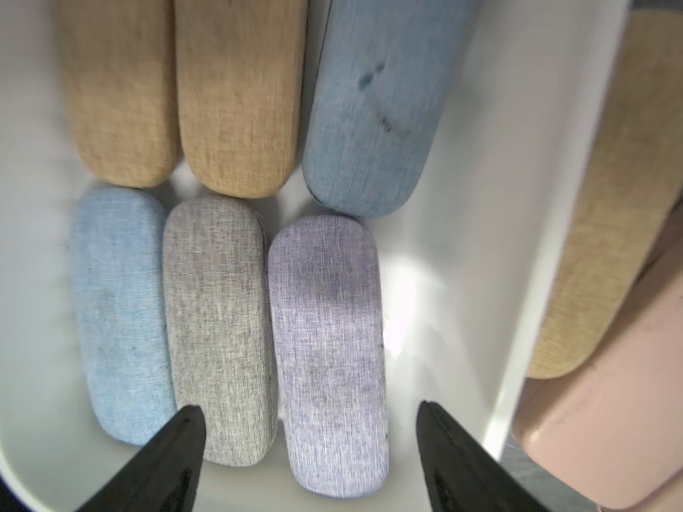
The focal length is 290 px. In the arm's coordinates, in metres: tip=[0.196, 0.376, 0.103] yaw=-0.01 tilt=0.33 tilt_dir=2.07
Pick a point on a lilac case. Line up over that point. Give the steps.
Lilac case: at (328, 346)
Going straight down, the gripper lands at: (331, 339)
Gap right in the picture ≈ -0.002 m
Gap up in the picture ≈ -0.004 m
Picture right, in the arm's axes = (cos(yaw), sin(yaw)) = (cos(-0.01), sin(-0.01)) = (1.000, -0.010)
Picture up, in the arm's axes = (-sin(yaw), cos(yaw)) = (0.010, 1.000)
Move = gap right × picture right + gap up × picture up = -0.002 × (1.000, -0.010) + (-0.004) × (0.010, 1.000) = (-0.002, -0.004) m
Target = tip + move = (0.196, 0.376) + (-0.002, -0.004) = (0.194, 0.372) m
Length of the move = √((-0.002)² + (-0.004)²) = 0.004 m
Lined up to begin with (within 0.02 m)? 0.004 < 0.02, so yes
